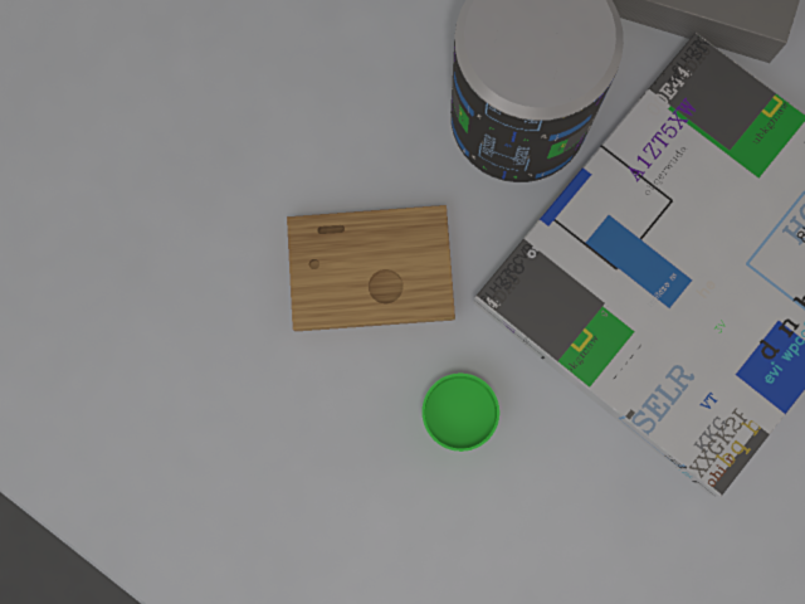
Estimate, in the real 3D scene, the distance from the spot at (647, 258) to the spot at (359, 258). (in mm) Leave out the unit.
148
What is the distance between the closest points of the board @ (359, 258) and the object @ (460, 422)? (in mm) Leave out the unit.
30
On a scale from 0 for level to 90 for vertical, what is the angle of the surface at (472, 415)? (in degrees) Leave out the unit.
0
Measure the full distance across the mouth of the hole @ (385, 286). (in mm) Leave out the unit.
18
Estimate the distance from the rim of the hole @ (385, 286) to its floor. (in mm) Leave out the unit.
8
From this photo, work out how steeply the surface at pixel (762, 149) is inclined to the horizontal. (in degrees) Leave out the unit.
0
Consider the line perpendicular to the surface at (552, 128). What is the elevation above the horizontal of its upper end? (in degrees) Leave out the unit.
0
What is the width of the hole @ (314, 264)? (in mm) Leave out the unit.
6
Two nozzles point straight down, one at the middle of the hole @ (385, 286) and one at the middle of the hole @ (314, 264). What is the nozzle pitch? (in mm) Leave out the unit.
39
